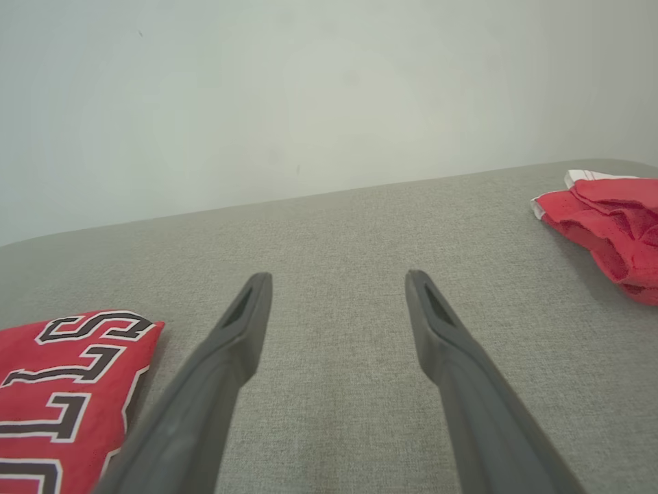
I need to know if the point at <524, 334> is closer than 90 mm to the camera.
No.
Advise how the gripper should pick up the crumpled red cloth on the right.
Pinch a raised fold gently.
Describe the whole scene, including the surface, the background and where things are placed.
A gray, fabric-textured surface stretches out in front of a plain pale wall. A red cloth item with dark, white-outlined lettering lies at the lower left, and a crumpled red cloth with some white lies at the upper right. Two dark gripper fingers reach in from the bottom, with nothing between them.
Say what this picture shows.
The picture shows two gripper fingers over a gray surface with a red lettered cloth item on the left and a crumpled red and white cloth on the right.
